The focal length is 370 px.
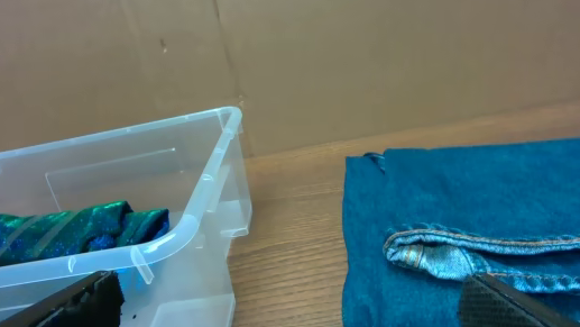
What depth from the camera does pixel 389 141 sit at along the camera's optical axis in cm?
58.4

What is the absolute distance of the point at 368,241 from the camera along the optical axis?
0.308 meters

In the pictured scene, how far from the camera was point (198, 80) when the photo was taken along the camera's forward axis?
0.597 m

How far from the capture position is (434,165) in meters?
0.387

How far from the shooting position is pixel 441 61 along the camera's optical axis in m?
0.570

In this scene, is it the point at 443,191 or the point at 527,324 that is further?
the point at 443,191

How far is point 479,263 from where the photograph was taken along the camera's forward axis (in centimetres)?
25.1

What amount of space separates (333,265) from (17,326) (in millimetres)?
321

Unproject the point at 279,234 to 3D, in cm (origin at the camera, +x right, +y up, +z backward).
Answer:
(-1.2, -8.3, -42.6)

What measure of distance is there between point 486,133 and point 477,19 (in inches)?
6.76

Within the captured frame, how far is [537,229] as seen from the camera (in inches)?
11.32

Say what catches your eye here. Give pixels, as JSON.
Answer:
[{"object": "container", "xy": [198, 180]}]

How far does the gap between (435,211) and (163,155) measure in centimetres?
33.6

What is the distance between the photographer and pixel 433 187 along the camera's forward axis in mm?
338

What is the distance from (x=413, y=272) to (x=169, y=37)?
1.627 ft

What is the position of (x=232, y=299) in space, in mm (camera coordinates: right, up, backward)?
(-53, -126, -339)

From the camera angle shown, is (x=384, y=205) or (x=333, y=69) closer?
(x=384, y=205)

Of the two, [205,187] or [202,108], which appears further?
[202,108]
